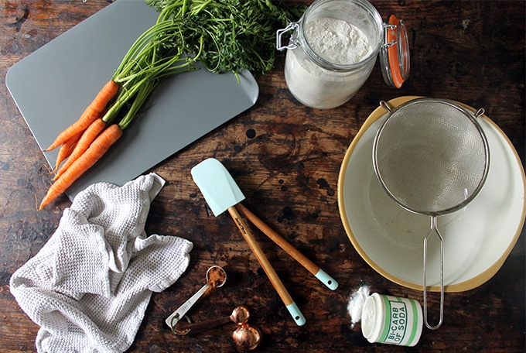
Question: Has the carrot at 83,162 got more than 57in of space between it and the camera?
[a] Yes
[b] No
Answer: [b]

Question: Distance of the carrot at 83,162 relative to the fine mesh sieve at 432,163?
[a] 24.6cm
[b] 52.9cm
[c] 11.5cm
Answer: [b]

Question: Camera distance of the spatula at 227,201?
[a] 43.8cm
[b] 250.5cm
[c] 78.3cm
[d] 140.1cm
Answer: [c]

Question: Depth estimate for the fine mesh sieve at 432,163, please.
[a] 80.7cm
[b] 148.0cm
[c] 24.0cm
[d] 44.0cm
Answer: [a]

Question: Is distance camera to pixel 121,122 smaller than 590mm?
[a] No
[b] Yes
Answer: [a]

